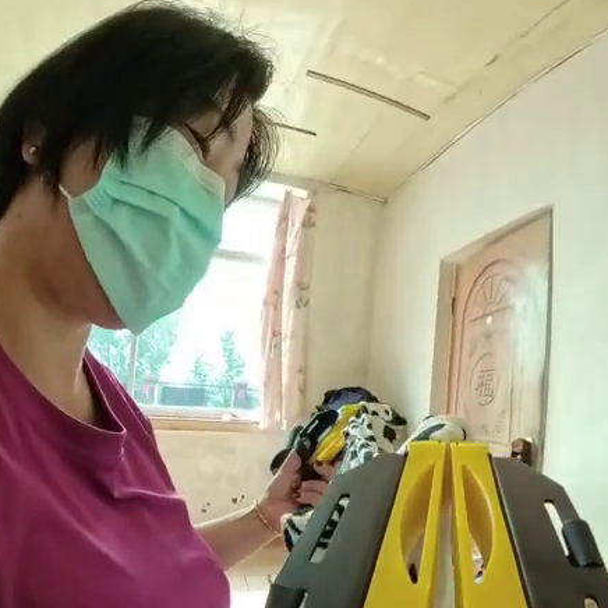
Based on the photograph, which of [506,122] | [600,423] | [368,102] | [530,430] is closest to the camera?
[600,423]

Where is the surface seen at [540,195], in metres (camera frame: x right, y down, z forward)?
(1.092, -0.617, 1.719)

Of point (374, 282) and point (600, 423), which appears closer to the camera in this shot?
point (600, 423)

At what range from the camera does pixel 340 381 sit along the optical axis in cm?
331.8

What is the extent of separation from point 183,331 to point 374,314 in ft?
5.36

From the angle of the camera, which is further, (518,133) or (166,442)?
(166,442)

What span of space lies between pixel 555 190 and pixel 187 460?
3088 mm

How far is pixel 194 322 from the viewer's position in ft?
10.99

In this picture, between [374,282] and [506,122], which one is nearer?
[506,122]

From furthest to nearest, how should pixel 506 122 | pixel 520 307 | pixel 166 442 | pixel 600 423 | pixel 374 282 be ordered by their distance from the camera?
pixel 374 282 → pixel 166 442 → pixel 506 122 → pixel 520 307 → pixel 600 423

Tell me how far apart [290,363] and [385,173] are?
5.828 ft

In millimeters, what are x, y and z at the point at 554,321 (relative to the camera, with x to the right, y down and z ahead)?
(1062, 14, 1468)

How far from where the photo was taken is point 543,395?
1427 millimetres

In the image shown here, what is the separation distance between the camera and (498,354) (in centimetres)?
183.5

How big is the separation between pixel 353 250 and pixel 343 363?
1.02m

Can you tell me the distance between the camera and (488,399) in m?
1.84

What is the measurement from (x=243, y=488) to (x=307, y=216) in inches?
91.64

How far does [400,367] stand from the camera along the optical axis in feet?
9.29

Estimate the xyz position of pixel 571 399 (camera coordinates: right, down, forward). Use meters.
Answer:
(1.050, 0.325, 1.261)

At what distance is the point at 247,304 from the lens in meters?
3.40

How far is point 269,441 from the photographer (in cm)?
312.0

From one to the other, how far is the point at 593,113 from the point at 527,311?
3.416 ft

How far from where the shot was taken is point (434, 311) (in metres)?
2.50
